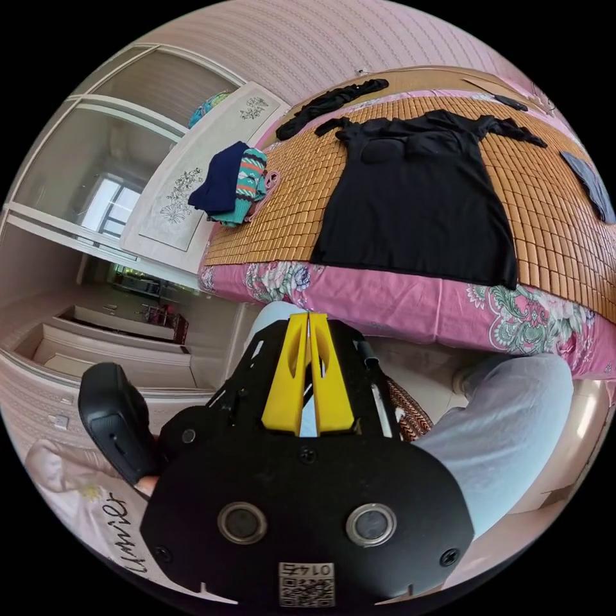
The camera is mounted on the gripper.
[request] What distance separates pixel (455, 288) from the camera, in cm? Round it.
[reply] 20 centimeters.
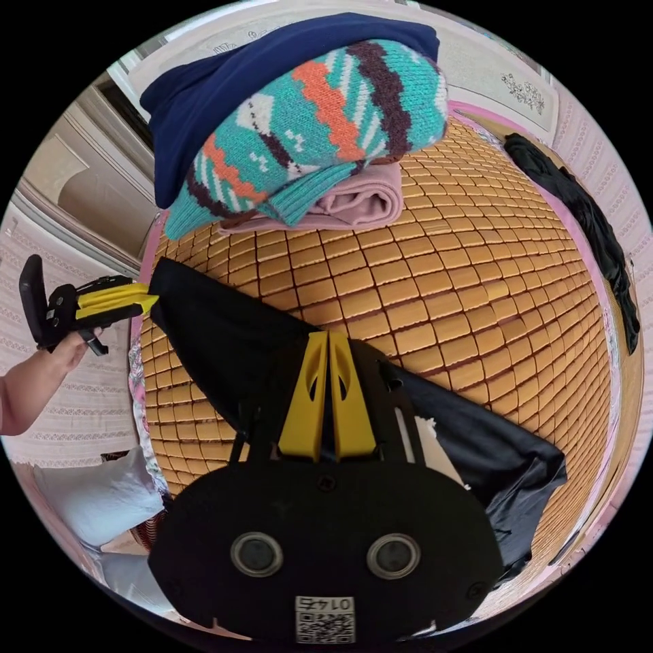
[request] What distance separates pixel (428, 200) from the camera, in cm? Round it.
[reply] 17 centimeters.
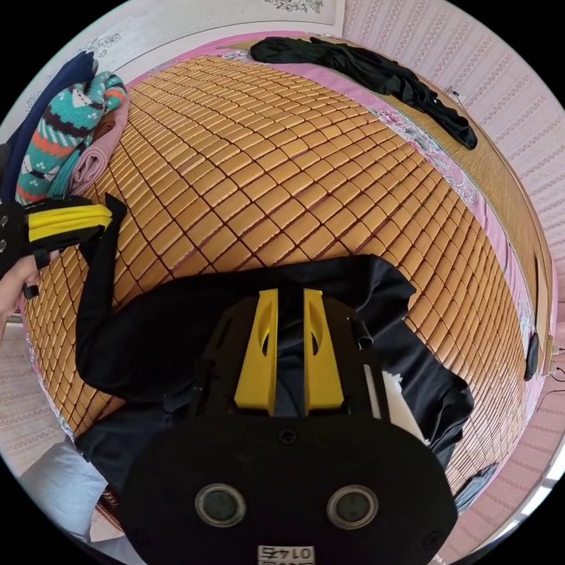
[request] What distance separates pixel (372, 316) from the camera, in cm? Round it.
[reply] 18 centimeters.
